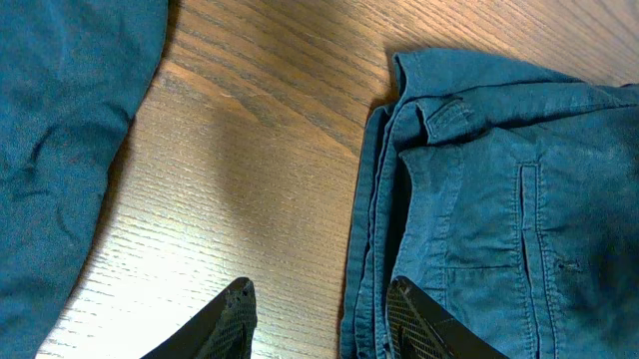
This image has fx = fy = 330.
Q: Where's the navy fabric at (495, 210) relative to the claw, left or right?
A: Right.
Q: How far forward is the navy fabric at (495, 210), measured from the fingertips along where the gripper points, in cm?
A: 13.1 cm.
